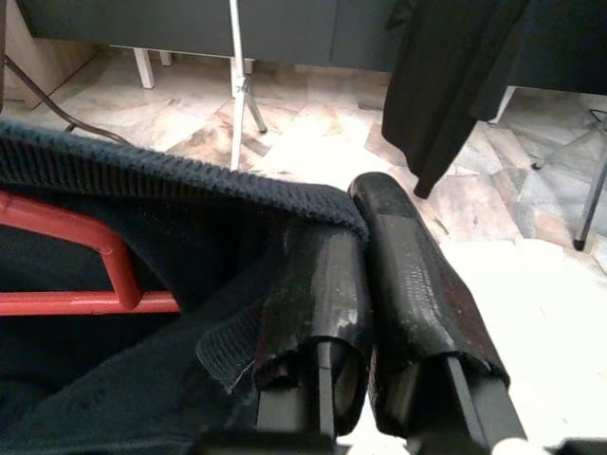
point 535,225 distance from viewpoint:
120.4 cm
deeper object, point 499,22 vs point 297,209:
point 499,22
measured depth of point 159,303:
12.0 cm
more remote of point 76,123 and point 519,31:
point 76,123
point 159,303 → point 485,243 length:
116.8 cm
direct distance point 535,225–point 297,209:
134.7 cm
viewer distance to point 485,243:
113.5 cm
